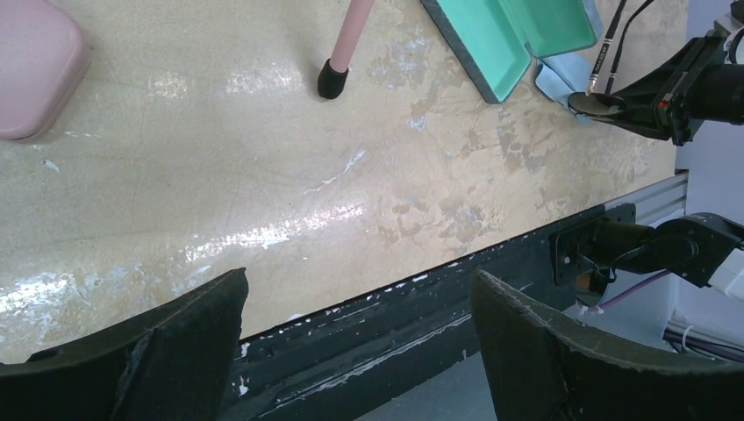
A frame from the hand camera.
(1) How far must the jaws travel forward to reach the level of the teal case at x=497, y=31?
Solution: about 29.5 cm
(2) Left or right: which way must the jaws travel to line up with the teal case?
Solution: right
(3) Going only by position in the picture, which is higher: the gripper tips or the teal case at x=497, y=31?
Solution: the teal case at x=497, y=31
